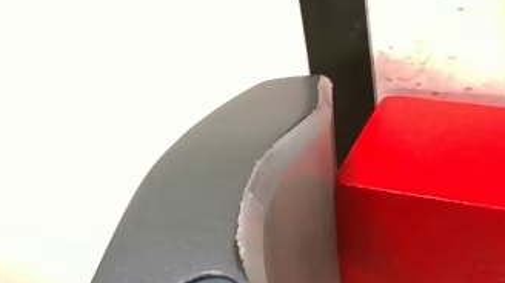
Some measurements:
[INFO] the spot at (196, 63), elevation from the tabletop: 0.000 metres.
